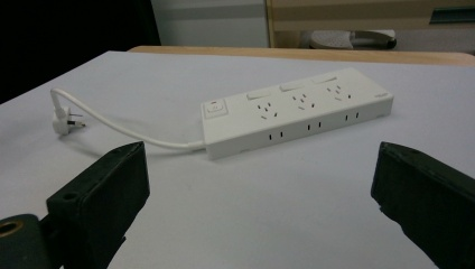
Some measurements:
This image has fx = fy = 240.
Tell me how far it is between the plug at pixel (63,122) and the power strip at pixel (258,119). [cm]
28.1cm
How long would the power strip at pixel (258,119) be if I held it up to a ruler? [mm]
210mm
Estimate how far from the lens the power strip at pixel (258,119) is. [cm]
27.2cm
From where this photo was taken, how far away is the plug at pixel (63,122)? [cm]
34.5cm
